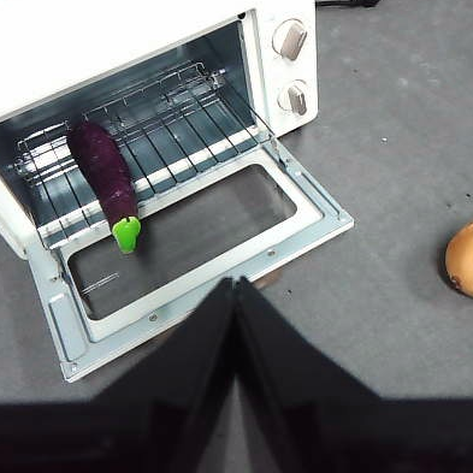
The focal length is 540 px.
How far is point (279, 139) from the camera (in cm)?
66.1
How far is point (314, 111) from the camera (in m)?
0.625
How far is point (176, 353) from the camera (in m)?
0.092
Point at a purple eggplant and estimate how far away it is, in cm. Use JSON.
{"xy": [95, 153], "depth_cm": 53.1}
